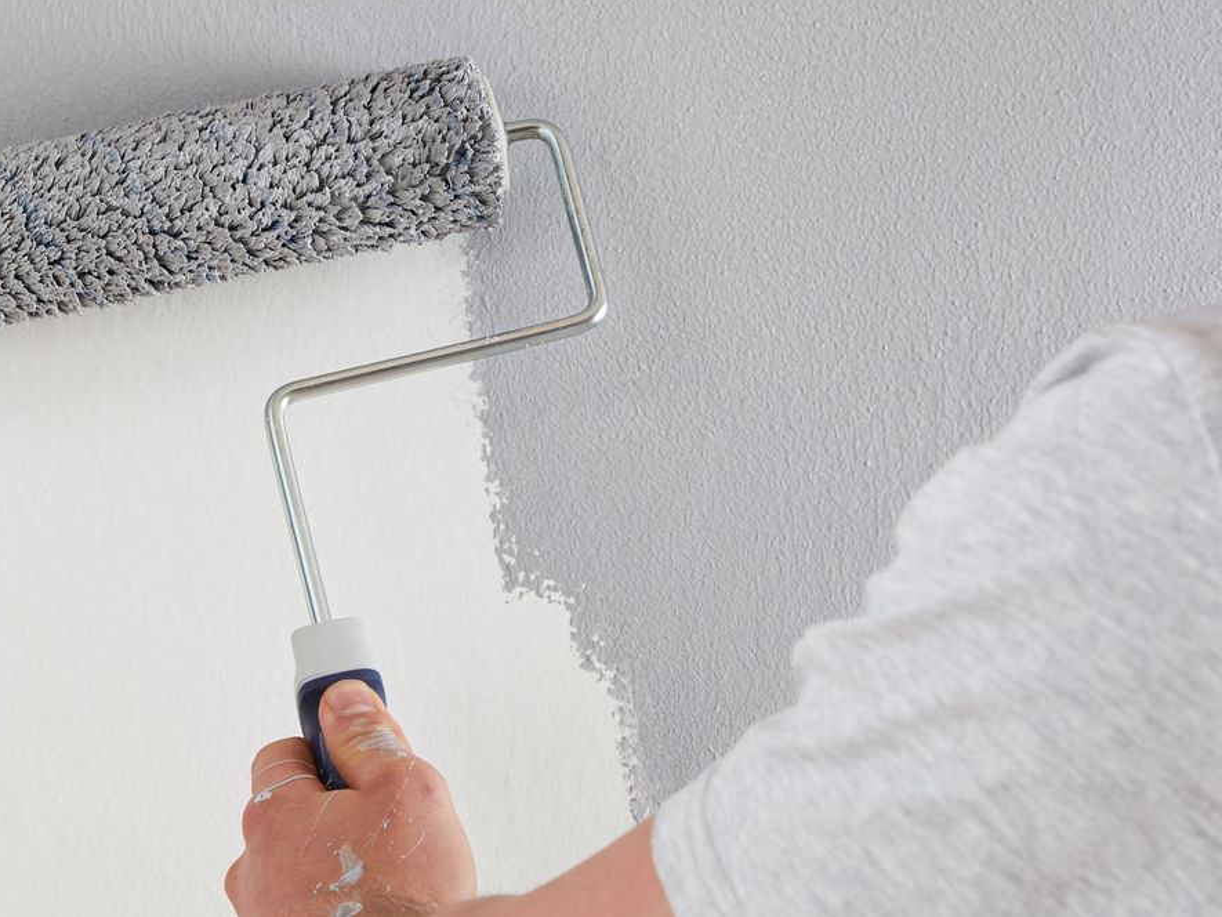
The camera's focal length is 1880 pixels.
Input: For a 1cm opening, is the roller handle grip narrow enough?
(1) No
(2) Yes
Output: 1
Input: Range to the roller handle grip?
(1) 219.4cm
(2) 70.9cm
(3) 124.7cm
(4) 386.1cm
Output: 2
